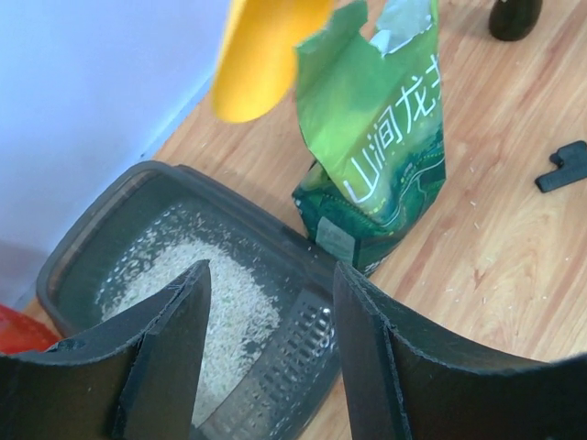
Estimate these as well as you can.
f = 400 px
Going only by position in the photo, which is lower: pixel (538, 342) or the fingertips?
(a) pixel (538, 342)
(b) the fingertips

a

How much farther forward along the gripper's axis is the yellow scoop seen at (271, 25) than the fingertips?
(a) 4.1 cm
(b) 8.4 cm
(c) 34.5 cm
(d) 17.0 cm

d

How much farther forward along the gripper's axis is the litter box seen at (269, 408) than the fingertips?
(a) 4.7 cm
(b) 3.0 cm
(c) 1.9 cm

c

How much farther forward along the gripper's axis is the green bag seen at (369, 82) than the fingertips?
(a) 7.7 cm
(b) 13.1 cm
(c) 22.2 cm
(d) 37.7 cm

c

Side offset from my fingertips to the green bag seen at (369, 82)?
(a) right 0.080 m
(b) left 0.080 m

a

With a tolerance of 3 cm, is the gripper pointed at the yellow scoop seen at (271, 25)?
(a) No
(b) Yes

b

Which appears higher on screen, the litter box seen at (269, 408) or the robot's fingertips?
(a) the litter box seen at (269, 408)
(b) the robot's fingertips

b

